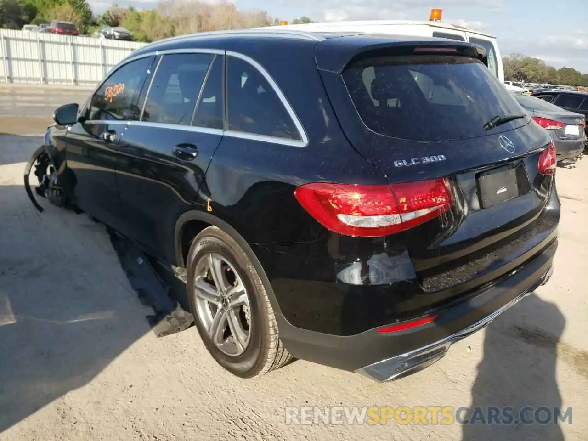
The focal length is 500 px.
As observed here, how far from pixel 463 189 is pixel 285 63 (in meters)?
1.10

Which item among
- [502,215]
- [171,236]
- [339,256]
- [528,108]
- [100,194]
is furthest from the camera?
[528,108]

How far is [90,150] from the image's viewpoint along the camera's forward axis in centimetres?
425

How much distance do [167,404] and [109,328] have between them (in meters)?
0.91

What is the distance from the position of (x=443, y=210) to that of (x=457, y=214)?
11cm

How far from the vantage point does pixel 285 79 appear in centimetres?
253

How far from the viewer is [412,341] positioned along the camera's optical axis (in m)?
2.25

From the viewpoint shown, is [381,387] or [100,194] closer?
[381,387]

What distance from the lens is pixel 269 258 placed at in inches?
95.3

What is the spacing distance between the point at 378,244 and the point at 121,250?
3039 mm

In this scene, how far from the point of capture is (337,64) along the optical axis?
2.40 meters

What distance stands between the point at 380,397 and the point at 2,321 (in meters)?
2.55

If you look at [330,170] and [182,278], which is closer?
[330,170]

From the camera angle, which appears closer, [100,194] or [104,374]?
[104,374]

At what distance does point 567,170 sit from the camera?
10.4 m

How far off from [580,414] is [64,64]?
30521 mm

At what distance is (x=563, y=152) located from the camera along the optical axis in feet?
31.2

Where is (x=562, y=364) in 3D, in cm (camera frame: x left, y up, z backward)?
(-173, -93, -320)

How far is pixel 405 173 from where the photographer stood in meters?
2.16

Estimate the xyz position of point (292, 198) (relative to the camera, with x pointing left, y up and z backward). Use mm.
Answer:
(5, 101, -2301)

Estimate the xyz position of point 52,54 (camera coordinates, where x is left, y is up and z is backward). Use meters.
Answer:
(13.32, 9.14, -27.34)

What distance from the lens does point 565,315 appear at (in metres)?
3.84

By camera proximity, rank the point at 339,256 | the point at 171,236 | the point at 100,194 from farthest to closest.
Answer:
the point at 100,194, the point at 171,236, the point at 339,256
